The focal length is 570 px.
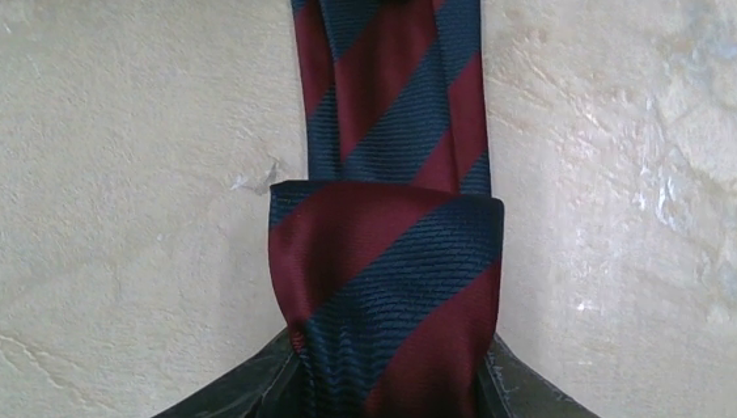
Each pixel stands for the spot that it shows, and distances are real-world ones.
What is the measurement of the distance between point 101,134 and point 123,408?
0.082 m

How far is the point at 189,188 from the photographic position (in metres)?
0.178

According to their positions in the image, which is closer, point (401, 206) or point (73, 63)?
point (401, 206)

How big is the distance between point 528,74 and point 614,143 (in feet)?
0.118

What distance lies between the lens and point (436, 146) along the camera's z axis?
0.539 feet

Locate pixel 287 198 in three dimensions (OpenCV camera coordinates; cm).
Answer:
(-1.7, -0.2, 12.4)

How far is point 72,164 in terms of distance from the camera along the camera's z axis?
179 mm

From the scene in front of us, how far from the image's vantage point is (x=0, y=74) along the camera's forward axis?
0.601ft

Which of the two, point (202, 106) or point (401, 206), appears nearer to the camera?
point (401, 206)

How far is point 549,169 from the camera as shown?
17.6 cm

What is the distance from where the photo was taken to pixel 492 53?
0.594 feet

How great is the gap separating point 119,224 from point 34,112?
43mm

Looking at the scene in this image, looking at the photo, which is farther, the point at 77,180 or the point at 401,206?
the point at 77,180

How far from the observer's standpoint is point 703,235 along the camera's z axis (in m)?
0.172

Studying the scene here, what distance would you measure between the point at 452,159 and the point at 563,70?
2.05 inches

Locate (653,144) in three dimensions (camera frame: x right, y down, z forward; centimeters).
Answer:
(9.3, -2.1, 17.6)

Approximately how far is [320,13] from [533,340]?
0.121m

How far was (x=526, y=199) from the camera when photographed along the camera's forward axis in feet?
0.574

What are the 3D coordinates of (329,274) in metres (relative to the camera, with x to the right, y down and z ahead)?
(-0.008, 0.013, 0.116)

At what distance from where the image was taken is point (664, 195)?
17.4 centimetres

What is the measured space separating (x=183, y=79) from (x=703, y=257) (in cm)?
17.4
